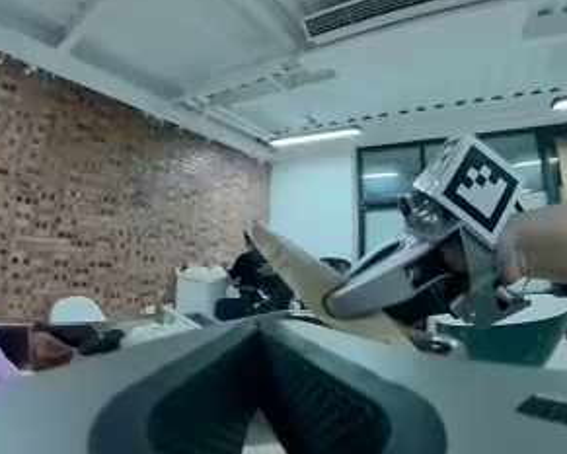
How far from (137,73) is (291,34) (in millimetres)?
2118

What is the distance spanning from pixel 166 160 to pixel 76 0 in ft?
7.622

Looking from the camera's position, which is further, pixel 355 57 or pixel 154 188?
pixel 154 188

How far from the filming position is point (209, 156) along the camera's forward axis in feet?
15.066

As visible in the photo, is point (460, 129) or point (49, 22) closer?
point (49, 22)

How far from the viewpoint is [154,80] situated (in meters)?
3.414

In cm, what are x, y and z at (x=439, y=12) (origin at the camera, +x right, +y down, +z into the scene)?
(125.3, -159.5, 173.1)

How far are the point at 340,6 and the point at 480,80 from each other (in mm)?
2601

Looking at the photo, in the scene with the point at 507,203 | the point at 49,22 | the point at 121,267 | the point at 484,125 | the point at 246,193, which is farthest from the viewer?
the point at 246,193

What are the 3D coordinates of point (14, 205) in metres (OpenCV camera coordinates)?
(-2.585, -0.096, 2.176)

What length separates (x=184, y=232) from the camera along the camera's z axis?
4212 mm

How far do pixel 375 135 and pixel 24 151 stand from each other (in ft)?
16.828

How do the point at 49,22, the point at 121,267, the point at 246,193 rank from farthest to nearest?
the point at 246,193
the point at 121,267
the point at 49,22

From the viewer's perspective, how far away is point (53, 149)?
2.454 metres

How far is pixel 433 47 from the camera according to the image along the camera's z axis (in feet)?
7.397

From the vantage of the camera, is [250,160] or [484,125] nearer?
[484,125]

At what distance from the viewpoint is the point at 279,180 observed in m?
5.987

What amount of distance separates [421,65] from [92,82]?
3.963 metres

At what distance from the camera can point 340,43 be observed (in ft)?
7.228

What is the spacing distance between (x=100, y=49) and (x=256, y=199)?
384.9 centimetres

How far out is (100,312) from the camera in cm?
262.1

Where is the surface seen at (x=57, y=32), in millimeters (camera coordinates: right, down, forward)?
(-2522, -2070, 2213)

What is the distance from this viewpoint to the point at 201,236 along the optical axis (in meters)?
4.545
